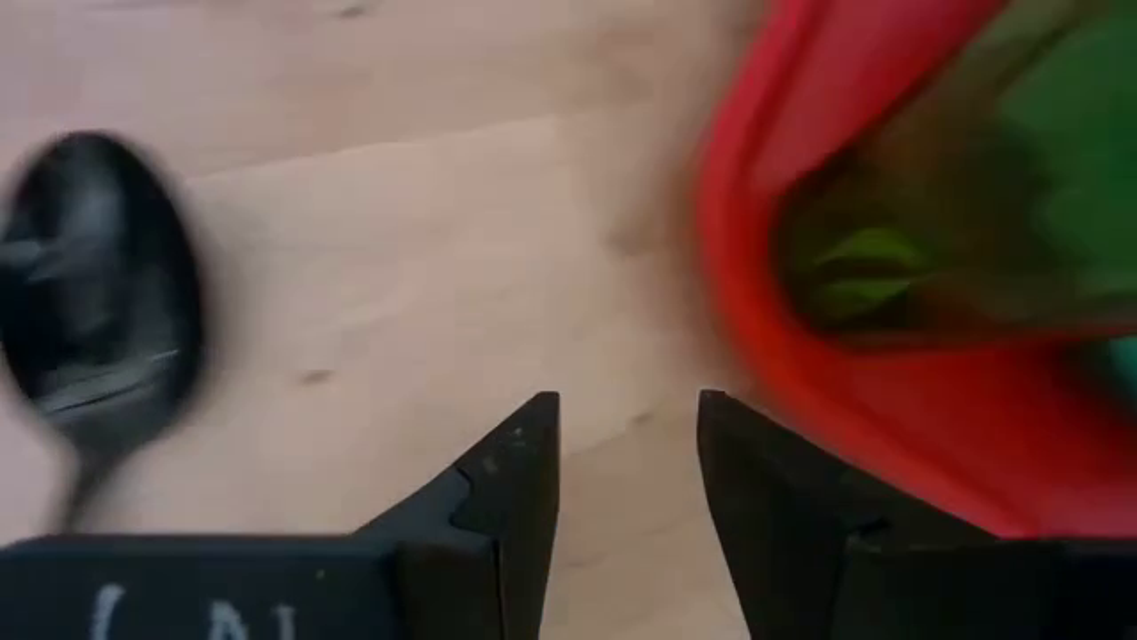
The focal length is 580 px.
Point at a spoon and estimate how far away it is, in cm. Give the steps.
Pixel: (100, 278)
Edge pixels: (51, 143), (141, 446)
Apparent size = √((141 − 51)² + (446 − 143)²) = 316 px
Actual size ≈ 6.3 cm
Depth = focal length × actual size ÷ apparent size = 580 × 6.3 ÷ 316 = 11.6 cm
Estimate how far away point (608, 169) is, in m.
0.173
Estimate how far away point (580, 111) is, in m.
0.174
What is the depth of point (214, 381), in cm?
13.4
